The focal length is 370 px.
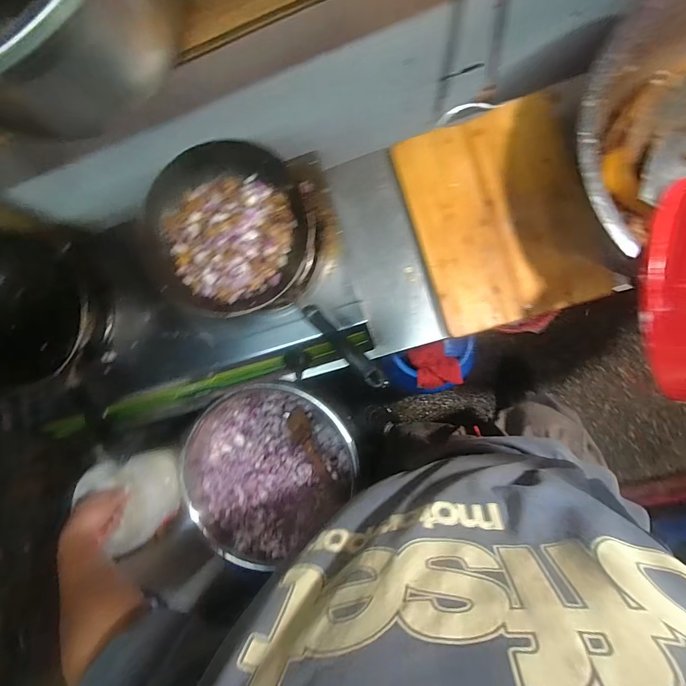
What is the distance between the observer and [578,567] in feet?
0.911

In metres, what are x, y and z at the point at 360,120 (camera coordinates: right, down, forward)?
(0.043, -0.586, 0.977)

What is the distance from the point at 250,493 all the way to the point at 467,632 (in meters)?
0.598

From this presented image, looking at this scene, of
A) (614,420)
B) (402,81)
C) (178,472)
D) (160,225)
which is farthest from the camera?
(614,420)

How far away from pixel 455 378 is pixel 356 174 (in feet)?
1.794

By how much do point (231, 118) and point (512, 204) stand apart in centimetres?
65.7

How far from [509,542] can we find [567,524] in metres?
0.057

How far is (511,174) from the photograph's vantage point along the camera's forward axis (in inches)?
27.73

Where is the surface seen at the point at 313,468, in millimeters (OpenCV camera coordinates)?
(-66, 272, 791)

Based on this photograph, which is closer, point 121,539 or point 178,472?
point 121,539

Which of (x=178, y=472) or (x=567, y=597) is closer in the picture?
(x=567, y=597)

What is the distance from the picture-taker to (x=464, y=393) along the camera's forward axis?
1.508m

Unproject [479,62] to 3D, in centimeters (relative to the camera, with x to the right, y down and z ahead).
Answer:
(32.0, -65.8, 88.2)

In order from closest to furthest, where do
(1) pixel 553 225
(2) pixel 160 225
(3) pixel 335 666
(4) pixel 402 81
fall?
(3) pixel 335 666, (2) pixel 160 225, (1) pixel 553 225, (4) pixel 402 81

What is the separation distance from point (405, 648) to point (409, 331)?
1.807 feet

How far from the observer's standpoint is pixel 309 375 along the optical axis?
678 millimetres

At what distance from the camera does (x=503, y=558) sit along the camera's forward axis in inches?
11.88

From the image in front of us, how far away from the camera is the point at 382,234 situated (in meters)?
0.736

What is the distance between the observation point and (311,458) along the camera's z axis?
2.617ft

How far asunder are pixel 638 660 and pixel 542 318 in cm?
100.6

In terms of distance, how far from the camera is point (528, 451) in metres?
0.582

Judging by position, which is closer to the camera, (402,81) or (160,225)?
(160,225)

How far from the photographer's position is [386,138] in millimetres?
1016
